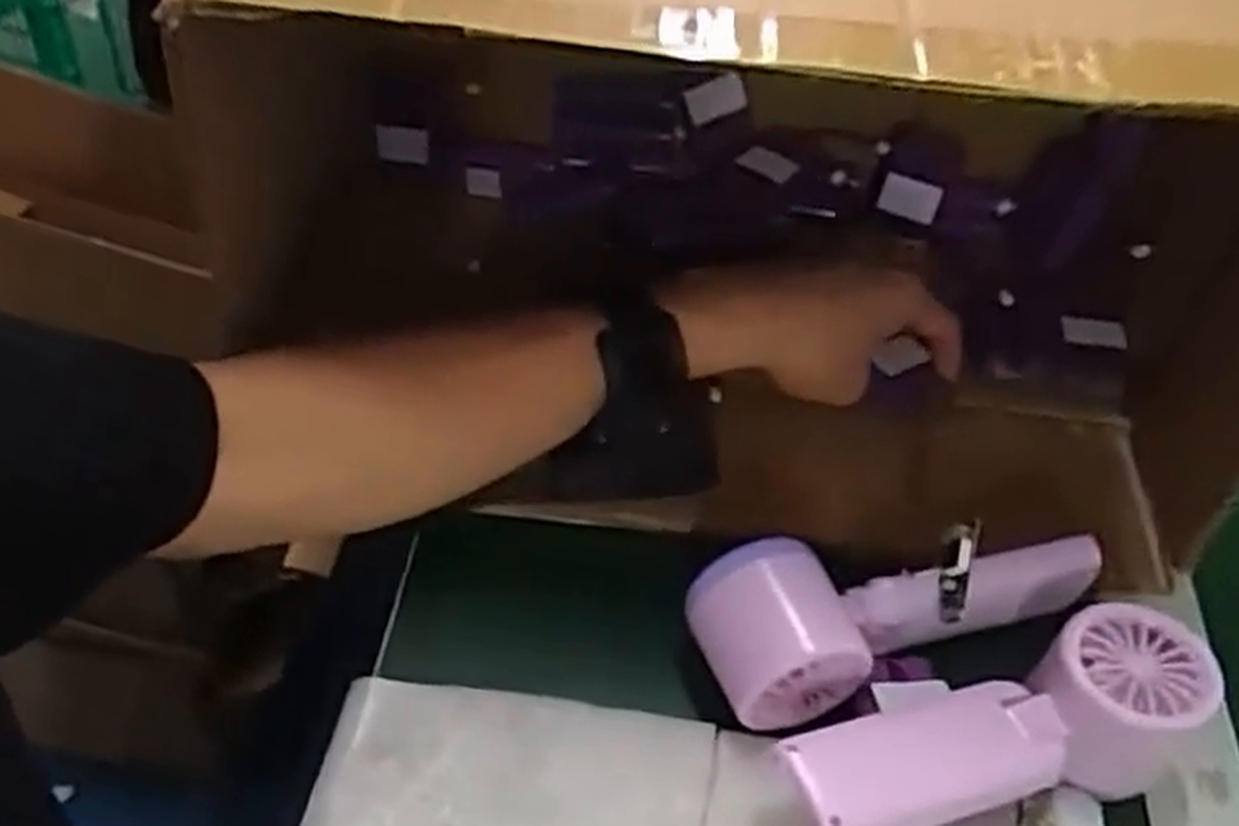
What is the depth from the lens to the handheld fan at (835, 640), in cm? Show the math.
Edges: (725, 702), (1094, 538)
Real span across the line of sight: about 15.8 cm
Span in pixels = sqrt((1094 - 725)^2 + (702 - 538)^2) = 404 px
Focal length: about 1110 px
Depth = focal length * real span / span in pixels = 1110 * 15.8 / 404 = 43.4 cm
